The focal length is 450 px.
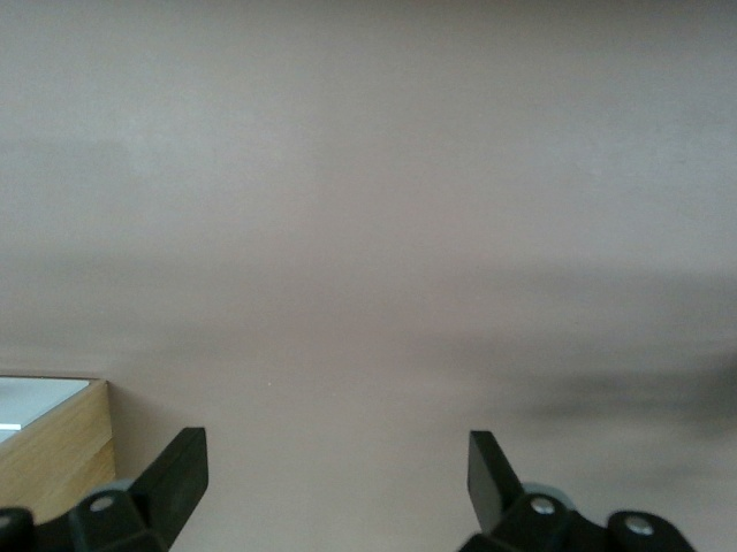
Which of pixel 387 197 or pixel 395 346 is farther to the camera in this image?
pixel 395 346

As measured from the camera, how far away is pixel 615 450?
53.2 cm

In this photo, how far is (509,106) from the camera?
456 mm

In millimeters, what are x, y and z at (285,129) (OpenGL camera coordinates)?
(-90, 156, -465)

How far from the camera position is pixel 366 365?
0.516 meters

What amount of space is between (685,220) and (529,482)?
35.1cm

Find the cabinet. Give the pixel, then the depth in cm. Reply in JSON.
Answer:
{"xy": [51, 443], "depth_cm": 44.5}

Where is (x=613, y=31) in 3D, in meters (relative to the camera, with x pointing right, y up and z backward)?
(0.241, 0.246, -0.440)

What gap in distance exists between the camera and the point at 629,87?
17.72 inches

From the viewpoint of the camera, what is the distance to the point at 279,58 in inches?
17.77

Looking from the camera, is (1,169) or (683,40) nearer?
(683,40)

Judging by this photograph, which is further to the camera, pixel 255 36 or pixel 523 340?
pixel 523 340

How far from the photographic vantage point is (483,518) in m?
0.128

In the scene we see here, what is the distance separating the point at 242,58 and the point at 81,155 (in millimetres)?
205

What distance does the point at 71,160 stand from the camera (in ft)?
1.563

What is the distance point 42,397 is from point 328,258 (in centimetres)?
34.5

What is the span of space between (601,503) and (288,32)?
0.652m

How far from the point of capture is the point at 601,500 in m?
0.547
